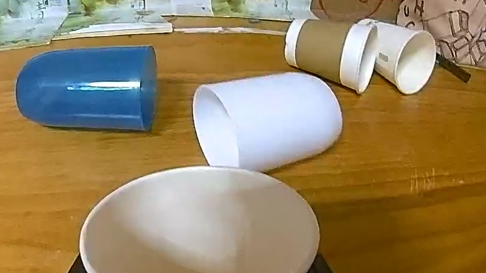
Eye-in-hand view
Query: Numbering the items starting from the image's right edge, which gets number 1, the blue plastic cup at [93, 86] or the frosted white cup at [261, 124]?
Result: the frosted white cup
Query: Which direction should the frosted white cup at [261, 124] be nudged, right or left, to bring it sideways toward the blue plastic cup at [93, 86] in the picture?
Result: left
